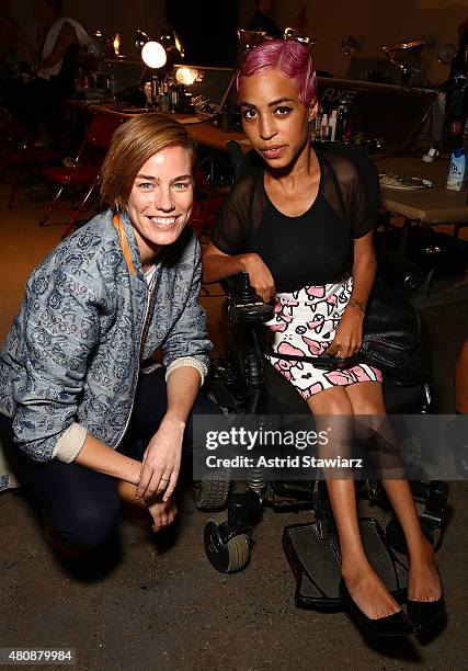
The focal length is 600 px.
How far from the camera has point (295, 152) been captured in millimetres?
1847

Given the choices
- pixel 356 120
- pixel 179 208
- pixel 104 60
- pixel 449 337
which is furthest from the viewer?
pixel 104 60

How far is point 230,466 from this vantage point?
2004 millimetres

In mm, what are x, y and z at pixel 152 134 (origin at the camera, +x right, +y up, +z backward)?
(-200, 495, -1477)

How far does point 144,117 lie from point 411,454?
4.81 ft

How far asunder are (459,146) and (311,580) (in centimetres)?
291

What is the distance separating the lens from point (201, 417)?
6.24ft

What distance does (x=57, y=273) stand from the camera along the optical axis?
1.46 metres

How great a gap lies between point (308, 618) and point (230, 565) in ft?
0.91

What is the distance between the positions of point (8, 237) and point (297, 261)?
3.75 meters

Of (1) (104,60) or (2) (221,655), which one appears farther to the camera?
(1) (104,60)

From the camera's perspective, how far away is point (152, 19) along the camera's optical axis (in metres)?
11.3

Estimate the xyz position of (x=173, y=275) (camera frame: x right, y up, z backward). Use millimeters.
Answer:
(-180, 178, -1792)

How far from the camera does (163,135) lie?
4.87 feet

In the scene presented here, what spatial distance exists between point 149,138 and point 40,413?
73 cm

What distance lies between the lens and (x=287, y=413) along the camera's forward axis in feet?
6.06

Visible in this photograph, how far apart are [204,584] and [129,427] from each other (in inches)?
21.9

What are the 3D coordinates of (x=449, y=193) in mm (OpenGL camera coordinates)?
(1205, 792, -3348)

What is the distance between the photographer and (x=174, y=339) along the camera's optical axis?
6.23 ft

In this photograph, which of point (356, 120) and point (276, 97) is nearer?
point (276, 97)

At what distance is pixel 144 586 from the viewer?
1.85 m

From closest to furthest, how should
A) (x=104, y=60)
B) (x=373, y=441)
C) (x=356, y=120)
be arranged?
(x=373, y=441) → (x=356, y=120) → (x=104, y=60)

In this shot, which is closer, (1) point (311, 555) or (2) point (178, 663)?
(2) point (178, 663)
